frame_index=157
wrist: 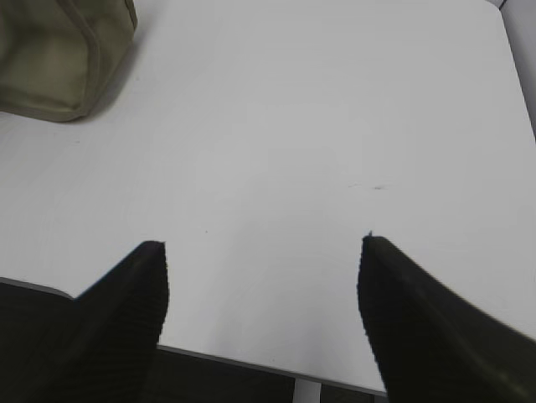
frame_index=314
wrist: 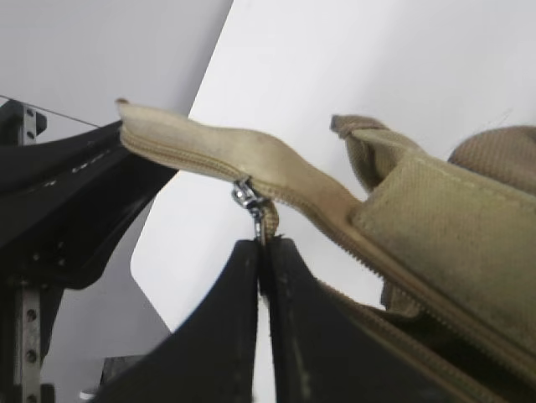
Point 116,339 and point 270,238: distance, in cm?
113.1 cm
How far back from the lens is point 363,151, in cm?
18.5 cm
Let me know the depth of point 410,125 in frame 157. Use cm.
46.2 cm
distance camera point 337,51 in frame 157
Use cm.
52.3 cm
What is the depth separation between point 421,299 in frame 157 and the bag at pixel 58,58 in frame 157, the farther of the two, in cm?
30.2 cm
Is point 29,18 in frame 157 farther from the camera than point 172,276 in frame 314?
Nope
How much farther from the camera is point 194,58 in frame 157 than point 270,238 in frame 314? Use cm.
37.7 cm
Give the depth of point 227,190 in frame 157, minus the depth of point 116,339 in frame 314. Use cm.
-70.2 cm
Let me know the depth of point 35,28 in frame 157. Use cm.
36.8 cm
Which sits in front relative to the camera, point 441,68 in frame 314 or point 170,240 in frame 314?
Point 441,68 in frame 314
